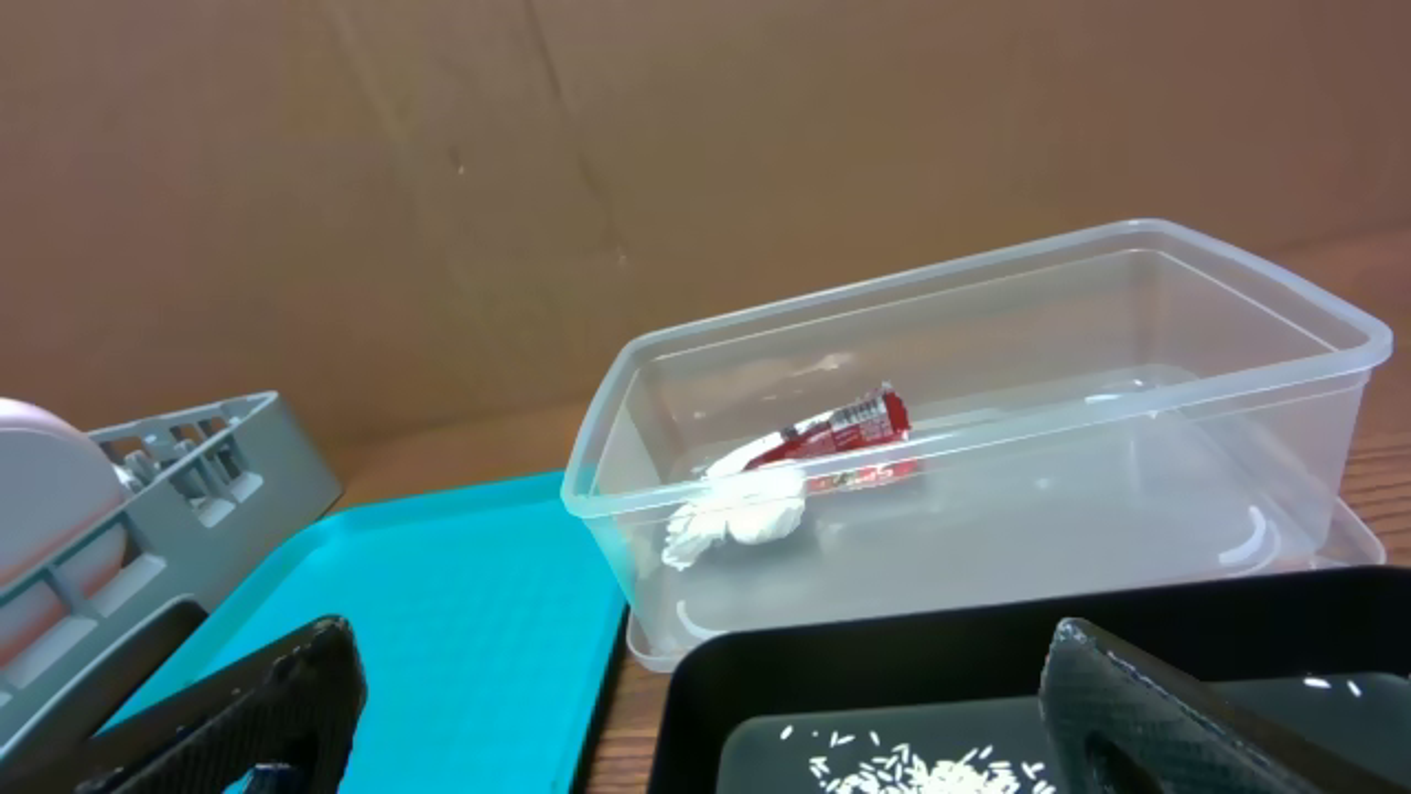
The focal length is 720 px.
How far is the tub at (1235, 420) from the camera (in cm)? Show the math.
Actual size ~ 29.2 cm
Edges: (565, 500), (1373, 369)
Size in pixels = sqrt((1373 - 565)**2 + (500 - 369)**2) = 819 px
Distance from the camera = focal length * actual size / size in pixels = 720 * 29.2 / 819 = 25.7 cm
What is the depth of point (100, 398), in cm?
73.5
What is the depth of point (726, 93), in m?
0.534
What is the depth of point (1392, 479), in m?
0.319
